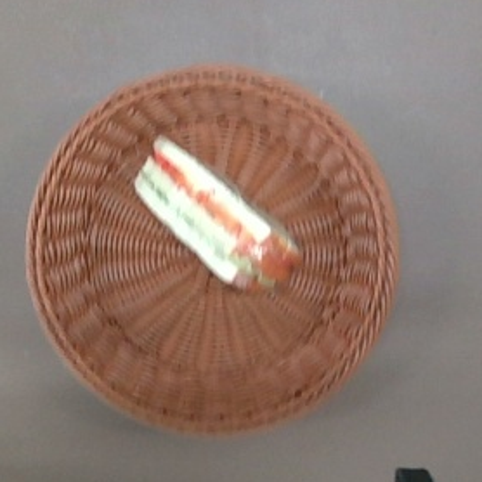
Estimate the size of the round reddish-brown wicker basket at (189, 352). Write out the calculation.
True span ≈ 29.2 cm
Opposite edges: (28, 249), (397, 249)
Apparent span = 397 - 28 = 369 px
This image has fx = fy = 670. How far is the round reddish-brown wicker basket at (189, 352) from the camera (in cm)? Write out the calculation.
Depth = focal length · true span / apparent span = 670 · 29.2 / 369 = 53.0 cm
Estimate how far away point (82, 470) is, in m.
0.616
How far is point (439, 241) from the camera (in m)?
0.584
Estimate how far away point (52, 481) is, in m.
0.617
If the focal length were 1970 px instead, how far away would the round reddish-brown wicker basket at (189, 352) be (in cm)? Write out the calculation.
Depth = focal length · true span / apparent span = 1970 · 29.2 / 369 = 155.9 cm
